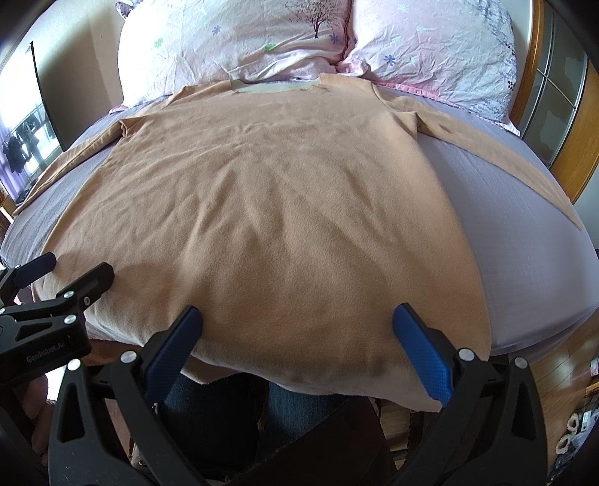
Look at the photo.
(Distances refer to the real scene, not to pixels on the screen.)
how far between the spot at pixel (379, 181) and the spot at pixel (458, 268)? approx. 9.5 cm
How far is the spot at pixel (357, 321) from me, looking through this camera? approx. 11.2 cm
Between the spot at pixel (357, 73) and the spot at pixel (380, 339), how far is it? approx. 47.2 cm
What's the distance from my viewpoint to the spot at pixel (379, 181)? approx. 17.8 cm
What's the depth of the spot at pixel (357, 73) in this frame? approx. 35.8 cm
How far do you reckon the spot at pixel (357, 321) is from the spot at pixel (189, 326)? approx. 8.4 cm
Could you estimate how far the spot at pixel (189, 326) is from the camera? approx. 9.6 cm
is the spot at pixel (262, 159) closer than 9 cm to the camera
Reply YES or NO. NO
